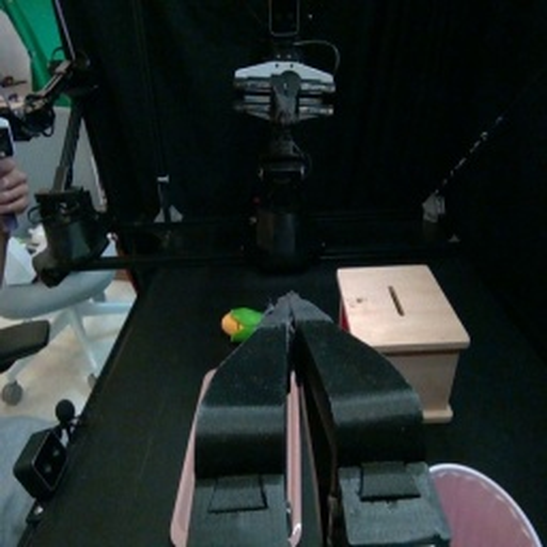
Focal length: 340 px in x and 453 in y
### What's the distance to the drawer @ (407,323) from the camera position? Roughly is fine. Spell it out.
forty-four centimetres

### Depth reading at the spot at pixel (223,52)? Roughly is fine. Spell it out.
eighty centimetres

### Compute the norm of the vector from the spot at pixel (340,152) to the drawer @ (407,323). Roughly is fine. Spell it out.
fifty-four centimetres

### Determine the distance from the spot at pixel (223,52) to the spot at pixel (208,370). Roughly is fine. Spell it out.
fifty-eight centimetres

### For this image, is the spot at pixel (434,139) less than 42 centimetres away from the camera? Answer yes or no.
no

